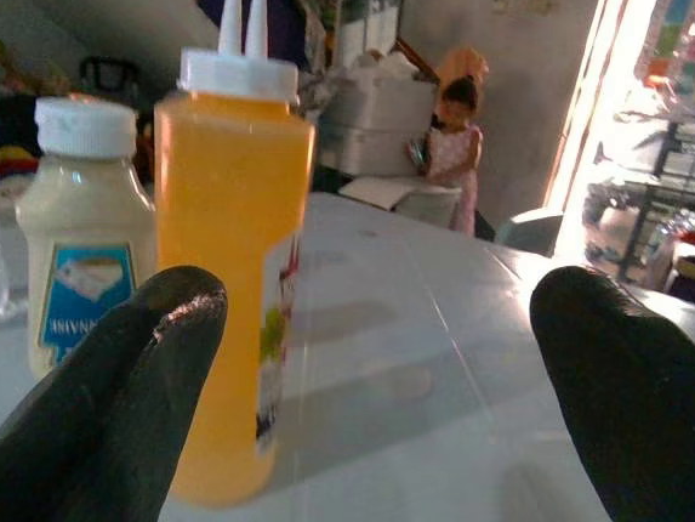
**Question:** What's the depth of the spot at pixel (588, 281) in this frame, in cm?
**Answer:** ~9.1 cm.

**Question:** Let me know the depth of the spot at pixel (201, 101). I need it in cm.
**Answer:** ~15.4 cm.

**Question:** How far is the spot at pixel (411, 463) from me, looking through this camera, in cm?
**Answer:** ~23.5 cm.

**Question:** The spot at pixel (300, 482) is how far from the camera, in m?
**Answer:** ~0.213 m.

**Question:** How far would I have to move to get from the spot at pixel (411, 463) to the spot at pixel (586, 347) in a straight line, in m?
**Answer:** ~0.173 m.

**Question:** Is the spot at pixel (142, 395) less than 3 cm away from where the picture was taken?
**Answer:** No.

